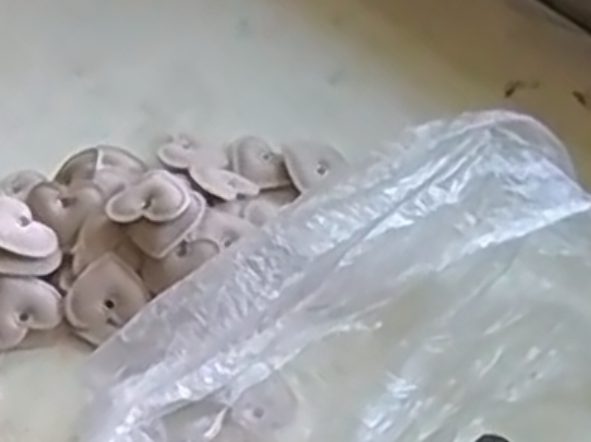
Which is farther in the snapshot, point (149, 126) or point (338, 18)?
point (338, 18)

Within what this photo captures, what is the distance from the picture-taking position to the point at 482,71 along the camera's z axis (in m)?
0.537

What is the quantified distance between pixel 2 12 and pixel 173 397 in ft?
0.900

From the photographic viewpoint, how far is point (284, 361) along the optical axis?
41.5 centimetres

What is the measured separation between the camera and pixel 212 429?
0.382m

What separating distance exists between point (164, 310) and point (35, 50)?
220mm

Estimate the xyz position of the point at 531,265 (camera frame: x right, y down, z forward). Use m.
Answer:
(0.098, 0.019, 0.451)

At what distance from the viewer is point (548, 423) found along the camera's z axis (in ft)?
1.355

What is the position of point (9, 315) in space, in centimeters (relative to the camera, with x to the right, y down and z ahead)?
(-11.3, 3.7, 41.3)

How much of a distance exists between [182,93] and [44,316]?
0.143 meters

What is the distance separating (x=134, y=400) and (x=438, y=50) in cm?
28.4

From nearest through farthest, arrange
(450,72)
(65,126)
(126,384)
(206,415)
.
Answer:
(126,384) < (206,415) < (65,126) < (450,72)

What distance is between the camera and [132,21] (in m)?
0.535

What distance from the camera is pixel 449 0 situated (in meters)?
0.562

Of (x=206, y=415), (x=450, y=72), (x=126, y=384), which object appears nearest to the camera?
(x=126, y=384)

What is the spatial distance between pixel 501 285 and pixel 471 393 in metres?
0.051

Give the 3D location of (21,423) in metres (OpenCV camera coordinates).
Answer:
(-0.104, 0.077, 0.394)

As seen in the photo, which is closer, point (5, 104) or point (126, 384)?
point (126, 384)

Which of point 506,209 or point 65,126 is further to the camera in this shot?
point 65,126

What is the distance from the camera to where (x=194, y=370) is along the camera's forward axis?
33.7 centimetres

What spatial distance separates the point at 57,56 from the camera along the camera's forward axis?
1.670 ft

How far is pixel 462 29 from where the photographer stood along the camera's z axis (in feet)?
1.807

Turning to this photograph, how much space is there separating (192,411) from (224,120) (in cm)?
16.7
